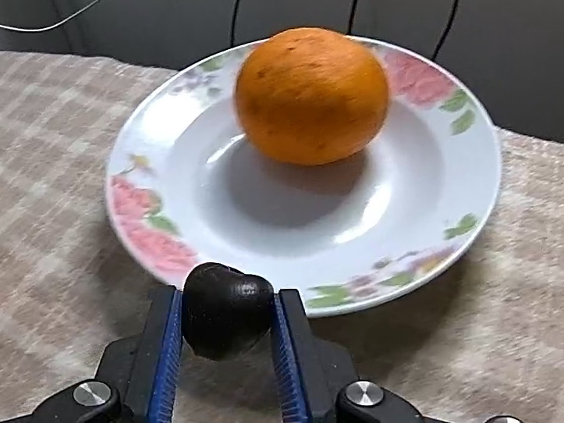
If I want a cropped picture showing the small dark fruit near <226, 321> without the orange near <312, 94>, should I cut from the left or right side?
right

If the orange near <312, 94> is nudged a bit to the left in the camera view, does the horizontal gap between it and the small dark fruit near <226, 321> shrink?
yes

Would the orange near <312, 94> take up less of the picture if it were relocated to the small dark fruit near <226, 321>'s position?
no

